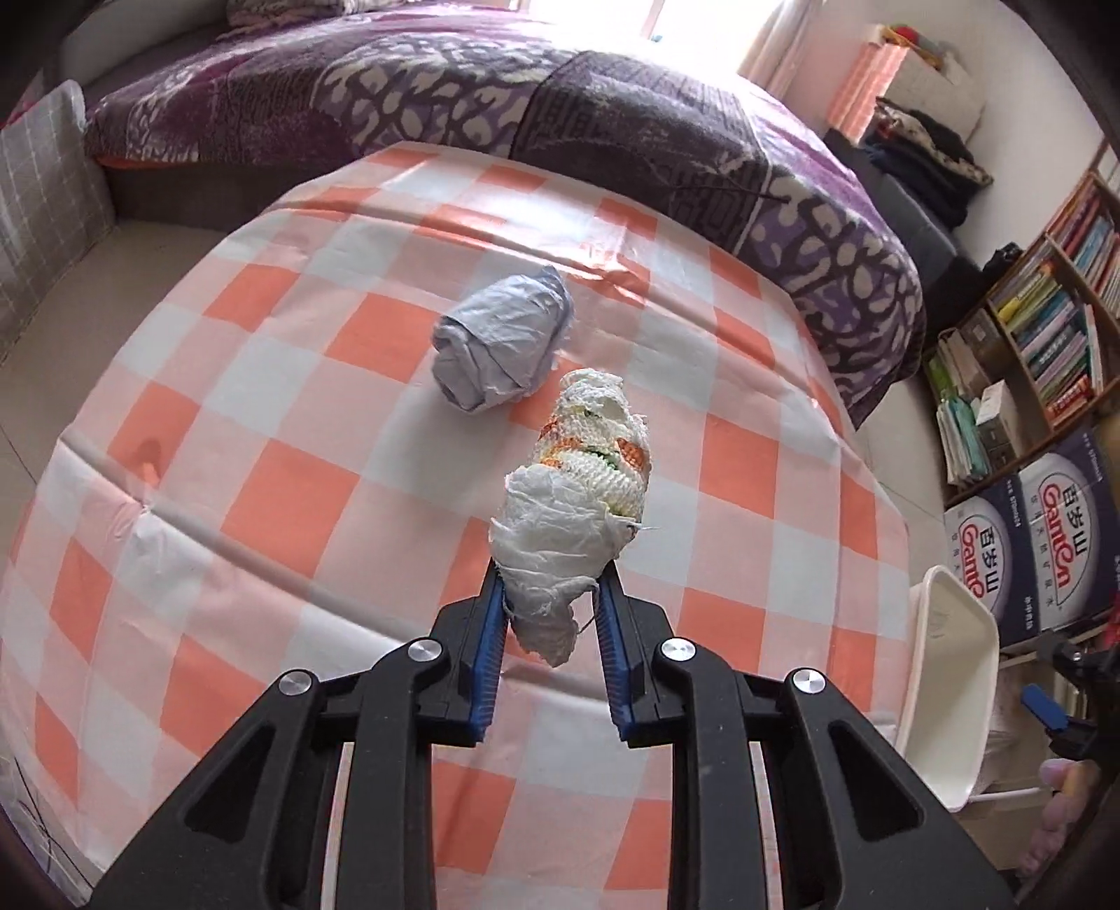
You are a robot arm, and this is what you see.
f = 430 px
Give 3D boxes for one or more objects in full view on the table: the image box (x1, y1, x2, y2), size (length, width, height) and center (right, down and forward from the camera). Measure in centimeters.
1. crumpled gray cloth: [432, 266, 573, 412], [8.6, 5.1, 4.2], [-2.5, -5.6, 21.7] cm

